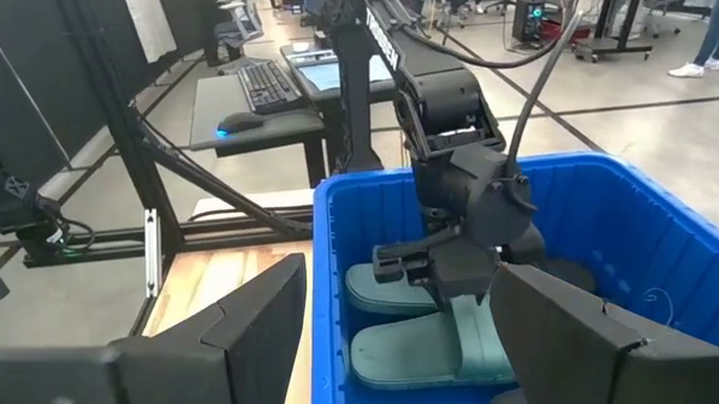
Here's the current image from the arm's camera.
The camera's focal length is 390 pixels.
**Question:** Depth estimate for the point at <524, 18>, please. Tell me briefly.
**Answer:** Close to 15.2 ft.

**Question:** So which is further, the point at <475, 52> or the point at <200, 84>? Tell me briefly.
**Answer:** The point at <475, 52>, by depth.

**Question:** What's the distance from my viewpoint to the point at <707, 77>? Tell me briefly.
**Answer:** Maybe 11.6 ft.

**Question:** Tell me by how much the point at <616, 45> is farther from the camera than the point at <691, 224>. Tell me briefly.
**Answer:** Around 12.1 ft, I think.

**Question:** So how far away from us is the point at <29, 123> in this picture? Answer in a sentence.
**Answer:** It's 8.2 ft away.

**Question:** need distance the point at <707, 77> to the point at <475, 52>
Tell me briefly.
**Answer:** Estimated: 7.1 ft.

